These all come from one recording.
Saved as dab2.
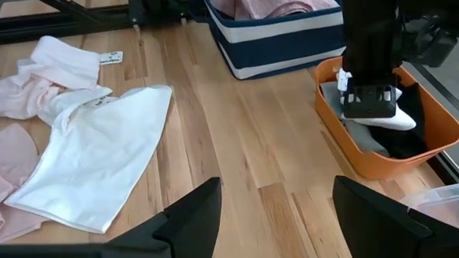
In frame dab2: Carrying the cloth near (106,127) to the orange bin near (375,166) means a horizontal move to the right in the frame.
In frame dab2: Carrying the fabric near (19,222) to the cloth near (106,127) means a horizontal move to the right in the frame.
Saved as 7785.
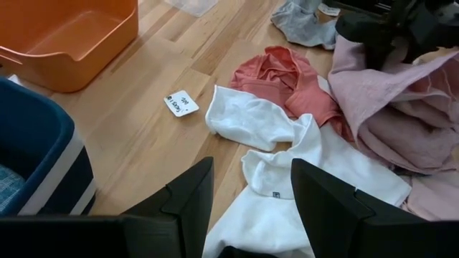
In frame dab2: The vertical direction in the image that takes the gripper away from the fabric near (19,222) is up.
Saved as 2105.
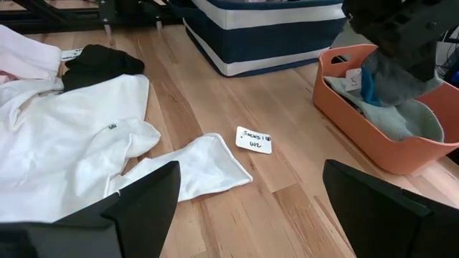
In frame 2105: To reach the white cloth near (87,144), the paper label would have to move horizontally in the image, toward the left.
